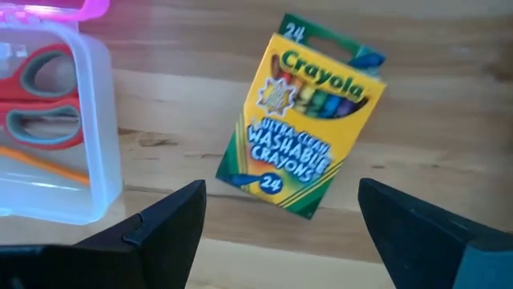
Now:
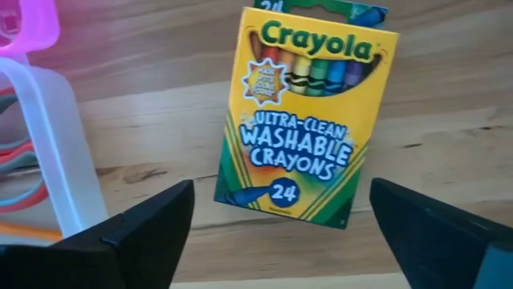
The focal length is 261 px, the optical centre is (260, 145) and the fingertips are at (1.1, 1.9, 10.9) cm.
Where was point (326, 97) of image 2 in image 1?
[320, 120]
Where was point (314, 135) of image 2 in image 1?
[304, 146]
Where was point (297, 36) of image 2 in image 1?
[309, 68]
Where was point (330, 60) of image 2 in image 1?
[329, 94]
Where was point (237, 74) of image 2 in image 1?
[255, 85]
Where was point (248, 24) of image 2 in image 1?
[273, 48]
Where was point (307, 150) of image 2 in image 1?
[296, 156]
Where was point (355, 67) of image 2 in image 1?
[347, 103]
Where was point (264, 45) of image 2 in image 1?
[281, 69]
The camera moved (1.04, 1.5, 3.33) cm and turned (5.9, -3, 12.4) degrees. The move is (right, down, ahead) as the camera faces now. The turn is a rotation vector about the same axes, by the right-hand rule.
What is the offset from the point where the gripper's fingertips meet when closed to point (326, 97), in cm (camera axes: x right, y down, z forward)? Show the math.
Same point in image 1: (320, 120)
Lens distortion: small
With the camera's turn undone = (320, 120) rotated by (-5.9, 3, -12.4) degrees = (330, 133)
Disparity in y = 133 − 97 = 36 px
Pixels from centre = 133 − 145 = -12 px
Depth = (focal length × move down − pixels from centre × move ahead) / disparity = (261 × 1.5 − (-12) × 3.33) / 36 = (391.5 − (-39.96)) / 36 = 431.46 / 36 = 12.0 cm
Right of the camera = (x − centre x) × depth / focal length = (326 − 260) × 12.0 / 261 = 3.0 cm
Down from the camera = (y − centre y) × depth / focal length = (97 − 145) × 12.0 / 261 = -2.2 cm
Offset = (right, down, depth) − fingertips = (3.0, -2.2, 12.0) − (1.1, 1.9, 10.9) = (1.9, -4.1, 1.1) cm
Between the fingers? no
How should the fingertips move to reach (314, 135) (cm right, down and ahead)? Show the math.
Same point in image 1: (304, 146)
Lens distortion: small
With the camera's turn undone = (304, 146) rotated by (-5.9, 3, -12.4) degrees = (320, 162)
Disparity in y = 162 − 135 = 27 px
Pixels from centre = 162 − 145 = 17 px
Depth = (focal length × move down − pixels from centre × move ahead) / disparity = (261 × 1.5 − 17 × 3.33) / 27 = (391.5 − 56.61) / 27 = 334.89 / 27 = 12.4 cm
Right of the camera = (x − centre x) × depth / focal length = (314 − 260) × 12.4 / 261 = 2.6 cm
Down from the camera = (y − centre y) × depth / focal length = (135 − 145) × 12.4 / 261 = -0.5 cm
Offset = (right, down, depth) − fingertips = (2.6, -0.5, 12.4) − (1.1, 1.9, 10.9) = (1.5, -2.4, 1.5) cm
Between the fingers? no
